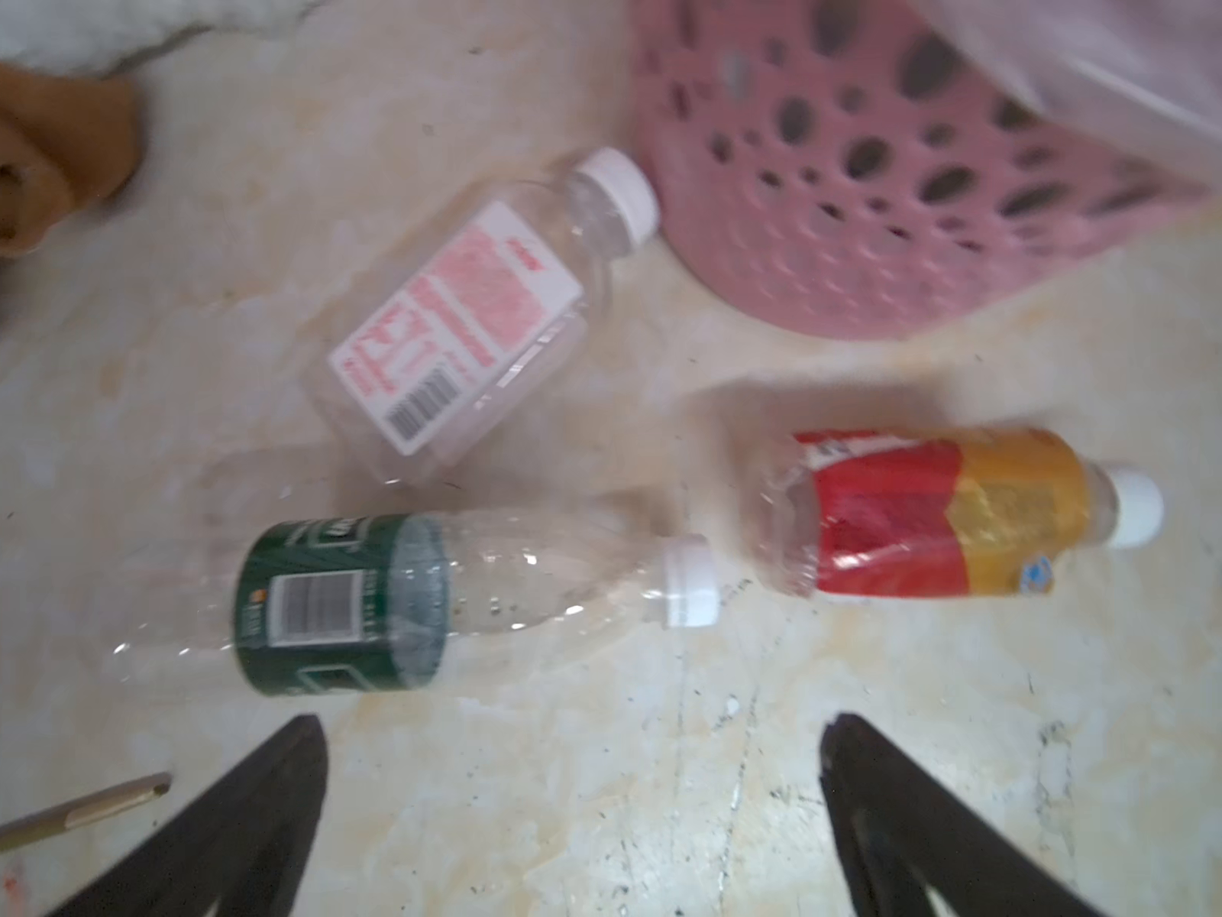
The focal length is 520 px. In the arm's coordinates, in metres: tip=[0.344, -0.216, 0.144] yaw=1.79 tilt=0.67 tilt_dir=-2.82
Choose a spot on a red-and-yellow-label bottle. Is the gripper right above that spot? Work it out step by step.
Red-and-yellow-label bottle: at (942, 517)
Where the gripper would land: (596, 640)
Gap right in the image ≈ 0.114 m
Gap up in the image ≈ 0.044 m
Image right, in the arm's axes = (cos(yaw), sin(yaw)) = (cos(1.79), sin(1.79)) = (-0.217, 0.976)
Image up, in the arm's axes = (-sin(yaw), cos(yaw)) = (-0.976, -0.217)
Move = gap right × image right + gap up × image up = 0.114 × (-0.217, 0.976) + 0.044 × (-0.976, -0.217) = (-0.068, 0.102) m
Goal = tip + move = (0.344, -0.216) + (-0.068, 0.102) = (0.276, -0.114) m
Length of the move = √((-0.068)² + 0.102²) = 0.123 m
Lined up (within 0.02 m)? 0.123 ≥ 0.02, so no
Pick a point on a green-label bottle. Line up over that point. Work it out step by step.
Green-label bottle: at (379, 607)
Where the gripper would land: (596, 640)
Gap right in the image ≈ -0.069 m
Gap up in the image ≈ 0.018 m
Image right, in the arm's axes = (cos(yaw), sin(yaw)) = (cos(1.79), sin(1.79)) = (-0.217, 0.976)
Image up, in the arm's axes = (-sin(yaw), cos(yaw)) = (-0.976, -0.217)
Move = gap right × image right + gap up × image up = -0.069 × (-0.217, 0.976) + 0.018 × (-0.976, -0.217) = (-0.003, -0.071) m
Goal = tip + move = (0.344, -0.216) + (-0.003, -0.071) = (0.341, -0.287) m
Length of the move = √((-0.003)² + (-0.071)²) = 0.071 m
Already lined up (within 0.02 m)? 0.071 ≥ 0.02, so no
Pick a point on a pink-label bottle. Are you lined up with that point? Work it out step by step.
Pink-label bottle: at (466, 333)
Where the gripper would land: (596, 640)
Gap right in the image ≈ -0.046 m
Gap up in the image ≈ 0.112 m
Image right, in the arm's axes = (cos(yaw), sin(yaw)) = (cos(1.79), sin(1.79)) = (-0.217, 0.976)
Image up, in the arm's axes = (-sin(yaw), cos(yaw)) = (-0.976, -0.217)
Move = gap right × image right + gap up × image up = -0.046 × (-0.217, 0.976) + 0.112 × (-0.976, -0.217) = (-0.099, -0.069) m
Goal = tip + move = (0.344, -0.216) + (-0.099, -0.069) = (0.245, -0.285) m
Length of the move = √((-0.099)² + (-0.069)²) = 0.121 m
Lined up (within 0.02 m)? 0.121 ≥ 0.02, so no
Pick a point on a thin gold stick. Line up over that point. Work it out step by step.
Thin gold stick: at (21, 831)
Where the gripper would land: (596, 640)
Gap right in the image ≈ -0.257 m
Gap up in the image ≈ -0.076 m
Image right, in the arm's axes = (cos(yaw), sin(yaw)) = (cos(1.79), sin(1.79)) = (-0.217, 0.976)
Image up, in the arm's axes = (-sin(yaw), cos(yaw)) = (-0.976, -0.217)
Move = gap right × image right + gap up × image up = -0.257 × (-0.217, 0.976) + (-0.076) × (-0.976, -0.217) = (0.130, -0.234) m
Goal = tip + move = (0.344, -0.216) + (0.130, -0.234) = (0.474, -0.450) m
Length of the move = √(0.130² + (-0.234)²) = 0.268 m
Already lined up (within 0.02 m)? 0.268 ≥ 0.02, so no
